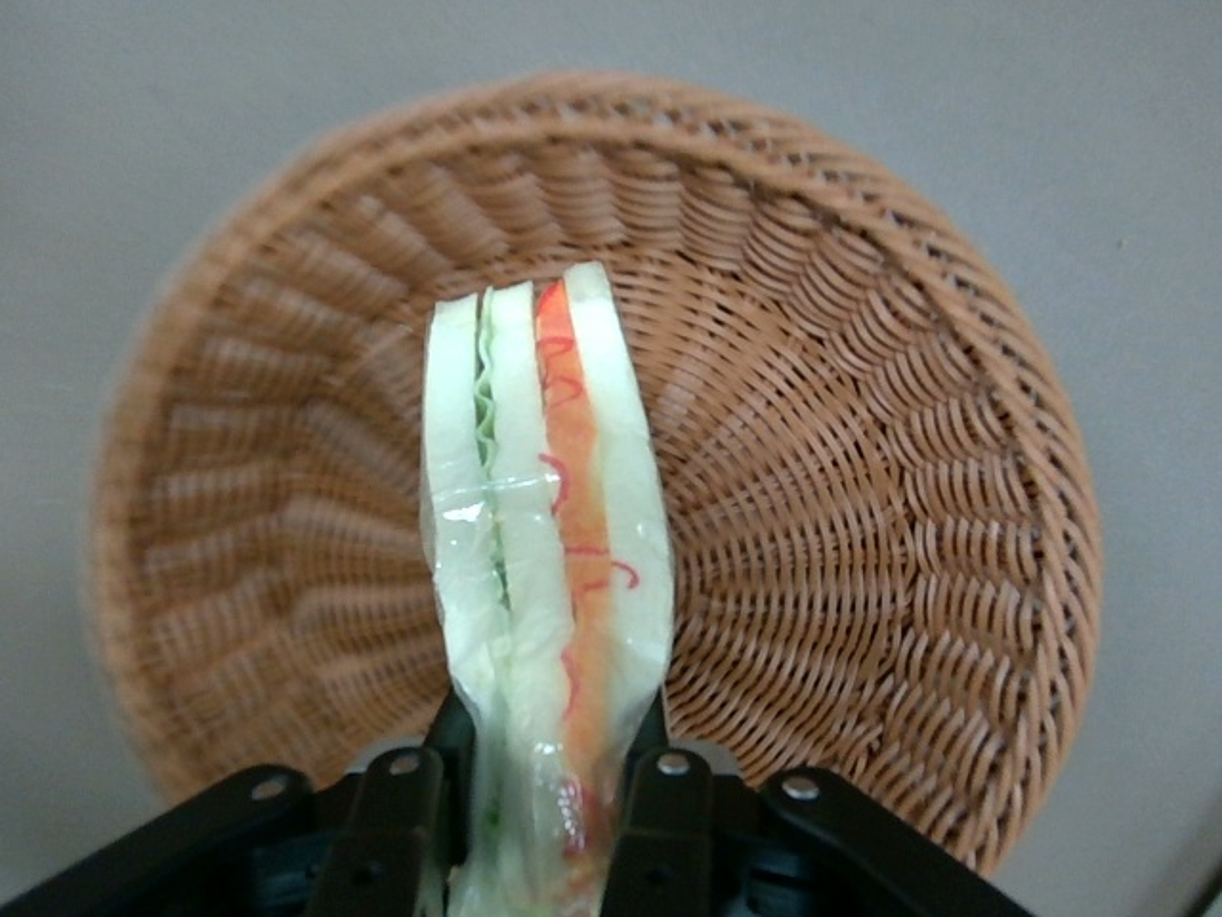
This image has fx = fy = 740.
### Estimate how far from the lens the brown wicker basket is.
0.245 metres from the camera.

